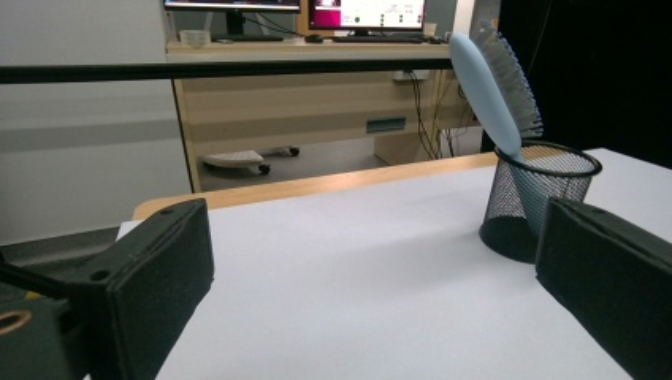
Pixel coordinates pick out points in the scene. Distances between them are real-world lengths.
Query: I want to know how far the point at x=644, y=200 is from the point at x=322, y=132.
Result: roughly 1234 millimetres
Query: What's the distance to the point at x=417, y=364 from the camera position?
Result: roughly 228 millimetres
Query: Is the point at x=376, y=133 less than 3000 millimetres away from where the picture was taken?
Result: yes
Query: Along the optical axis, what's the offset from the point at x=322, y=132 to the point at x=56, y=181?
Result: roughly -343 millimetres
